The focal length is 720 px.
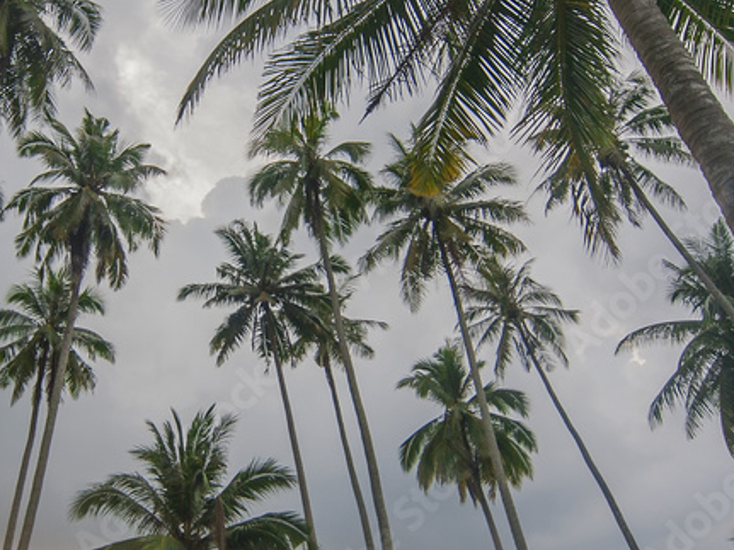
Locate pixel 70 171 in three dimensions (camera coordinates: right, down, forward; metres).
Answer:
(-7.65, -2.62, 17.59)

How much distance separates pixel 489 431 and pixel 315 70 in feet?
41.2

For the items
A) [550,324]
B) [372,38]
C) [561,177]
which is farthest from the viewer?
[550,324]

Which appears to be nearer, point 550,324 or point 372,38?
point 372,38

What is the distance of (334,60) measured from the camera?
23.5 ft

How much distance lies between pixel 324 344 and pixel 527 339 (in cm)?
595

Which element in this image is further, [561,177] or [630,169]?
[630,169]

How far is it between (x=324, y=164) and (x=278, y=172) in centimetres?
123

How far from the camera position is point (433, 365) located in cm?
2282

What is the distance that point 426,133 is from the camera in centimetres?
769

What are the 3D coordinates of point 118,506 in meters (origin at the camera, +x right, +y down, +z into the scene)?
(-6.69, 6.20, 18.10)

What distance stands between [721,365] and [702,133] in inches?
705

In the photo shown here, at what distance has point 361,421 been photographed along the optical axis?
18.1 m

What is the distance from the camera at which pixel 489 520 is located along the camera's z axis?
20.6m

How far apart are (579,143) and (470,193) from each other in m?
12.7

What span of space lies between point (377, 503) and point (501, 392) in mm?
7015

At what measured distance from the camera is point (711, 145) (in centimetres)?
475

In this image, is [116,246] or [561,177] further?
[116,246]

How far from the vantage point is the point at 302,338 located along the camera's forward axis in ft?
68.8

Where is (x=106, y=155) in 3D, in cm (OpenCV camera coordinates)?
(-684, -305, 1798)

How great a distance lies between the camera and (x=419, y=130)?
25.3 ft

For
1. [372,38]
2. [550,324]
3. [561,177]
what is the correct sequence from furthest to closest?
[550,324], [561,177], [372,38]

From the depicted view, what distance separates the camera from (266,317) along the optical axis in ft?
67.9
